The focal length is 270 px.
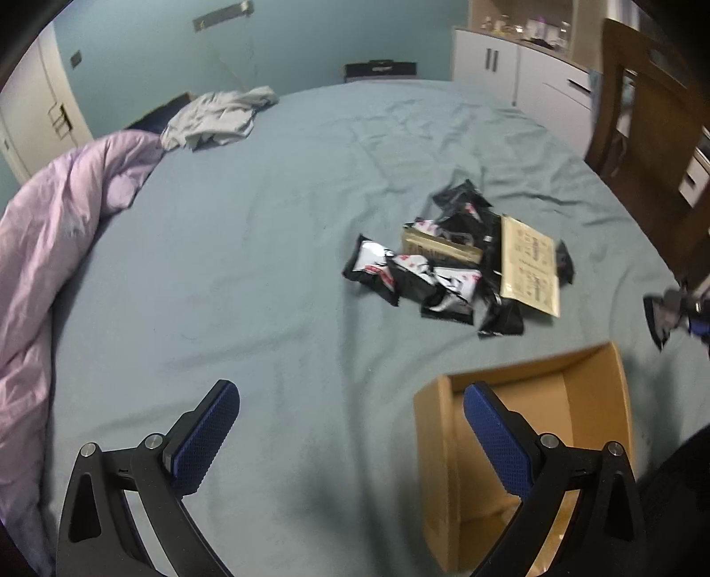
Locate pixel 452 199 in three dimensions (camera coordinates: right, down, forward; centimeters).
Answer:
(12.4, -12.9, 30.7)

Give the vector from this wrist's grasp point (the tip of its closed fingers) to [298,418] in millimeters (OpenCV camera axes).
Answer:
(-45, 62, 81)

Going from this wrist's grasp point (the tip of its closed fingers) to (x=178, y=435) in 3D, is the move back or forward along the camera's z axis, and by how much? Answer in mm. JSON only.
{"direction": "back", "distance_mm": 64}

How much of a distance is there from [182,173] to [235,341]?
1.437ft

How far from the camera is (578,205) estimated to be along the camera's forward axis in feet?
1.083

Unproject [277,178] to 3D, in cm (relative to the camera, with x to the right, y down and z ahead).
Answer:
(-11.7, -19.4, 38.5)

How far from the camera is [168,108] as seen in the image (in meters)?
0.973

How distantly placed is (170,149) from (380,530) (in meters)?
0.877

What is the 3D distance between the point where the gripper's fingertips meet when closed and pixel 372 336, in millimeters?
118

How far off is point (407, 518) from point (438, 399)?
0.117 metres

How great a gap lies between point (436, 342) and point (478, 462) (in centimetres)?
11.6

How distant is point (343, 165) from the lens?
15.24 inches

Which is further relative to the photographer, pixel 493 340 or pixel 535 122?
pixel 535 122

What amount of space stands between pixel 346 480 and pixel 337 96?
0.813 m

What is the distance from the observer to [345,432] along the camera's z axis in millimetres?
205

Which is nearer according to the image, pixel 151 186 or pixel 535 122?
pixel 151 186

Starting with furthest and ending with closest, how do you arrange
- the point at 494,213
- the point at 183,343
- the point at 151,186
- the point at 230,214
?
the point at 151,186
the point at 230,214
the point at 494,213
the point at 183,343

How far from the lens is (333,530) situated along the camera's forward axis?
0.163 metres

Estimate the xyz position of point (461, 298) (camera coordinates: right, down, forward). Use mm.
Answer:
(95, -4, 227)

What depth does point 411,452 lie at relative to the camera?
0.636 ft

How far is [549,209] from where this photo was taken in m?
0.324

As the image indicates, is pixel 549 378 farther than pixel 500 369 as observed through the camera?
Yes

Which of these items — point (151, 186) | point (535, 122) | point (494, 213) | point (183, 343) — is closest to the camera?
point (183, 343)

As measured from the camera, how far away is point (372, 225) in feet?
1.031

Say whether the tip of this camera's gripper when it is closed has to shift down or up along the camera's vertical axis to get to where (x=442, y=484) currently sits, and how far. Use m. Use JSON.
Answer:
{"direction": "down", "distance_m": 0.070}

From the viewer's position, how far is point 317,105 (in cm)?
55.9

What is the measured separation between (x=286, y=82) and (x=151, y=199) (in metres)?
1.308
